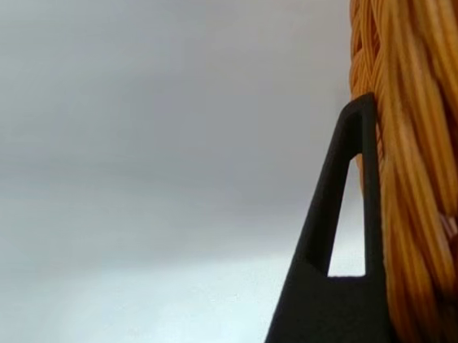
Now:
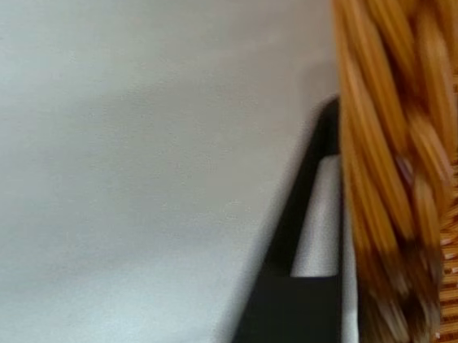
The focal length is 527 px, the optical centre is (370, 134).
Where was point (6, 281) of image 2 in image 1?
[186, 75]
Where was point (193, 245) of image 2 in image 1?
[306, 91]
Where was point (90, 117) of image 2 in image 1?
out of view
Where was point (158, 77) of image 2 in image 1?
out of view
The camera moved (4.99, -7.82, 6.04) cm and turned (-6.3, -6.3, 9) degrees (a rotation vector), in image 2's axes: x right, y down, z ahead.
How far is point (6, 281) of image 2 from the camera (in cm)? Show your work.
Match in image 1: (186, 75)
Lens distortion: small
With the camera's turn undone = (186, 75) rotated by (6.3, 6.3, -9) degrees = (235, 43)
Shift in y = 43 - 281 = -238 px
Pixels from centre = 43 - 134 = -91 px
Depth = (focal length * move down - pixels from centre * move ahead) / shift = (527 * (-7.82) - (-91) * 6.04) / (-238) = (-4121.14 - (-549.64)) / (-238) = -3571.5 / (-238) = 15.0 cm
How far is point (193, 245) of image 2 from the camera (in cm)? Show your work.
Match in image 1: (306, 91)
Lens distortion: small
With the camera's turn undone = (306, 91) rotated by (6.3, 6.3, -9) degrees = (353, 39)
Shift in y = 39 - 245 = -206 px
Pixels from centre = 39 - 134 = -95 px
Depth = (focal length * move down - pixels from centre * move ahead) / shift = (527 * (-7.82) - (-95) * 6.04) / (-206) = (-4121.14 - (-573.8)) / (-206) = -3547.34 / (-206) = 17.2 cm
